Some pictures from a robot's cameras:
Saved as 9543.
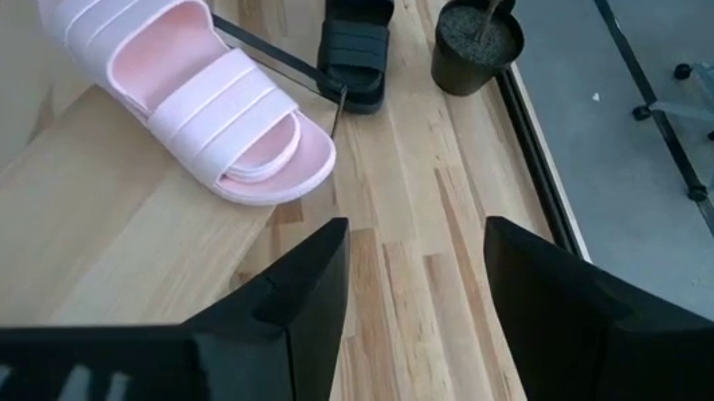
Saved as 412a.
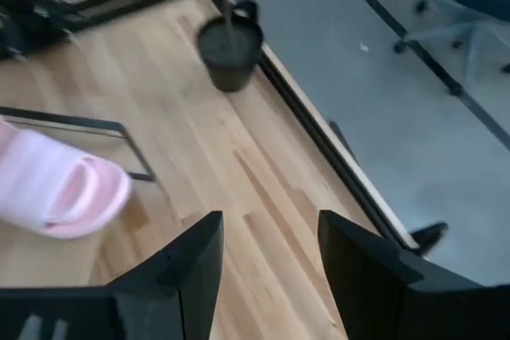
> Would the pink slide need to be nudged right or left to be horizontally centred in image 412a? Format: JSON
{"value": "right"}
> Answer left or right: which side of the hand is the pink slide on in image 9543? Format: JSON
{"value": "left"}
